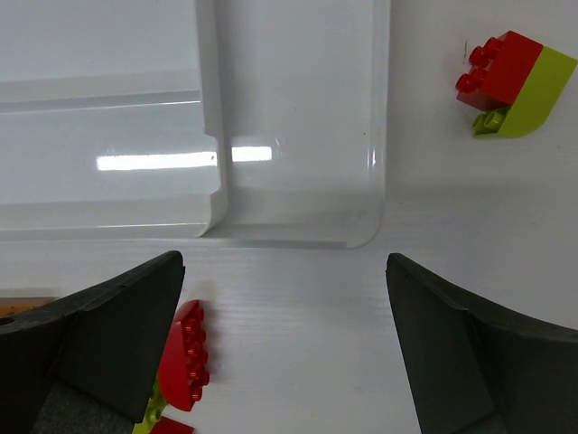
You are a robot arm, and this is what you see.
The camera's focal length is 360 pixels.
> Check if point (506, 134) is closer to camera than point (445, 365). Yes or no?
No
> Could you estimate how far point (19, 82) is from the camera? Answer in inches. Leave out the unit.
8.7
> Which one's further back, point (182, 271) or point (297, 156)?
point (297, 156)
